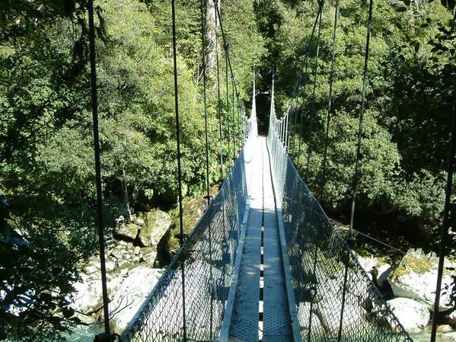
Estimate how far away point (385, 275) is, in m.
7.574
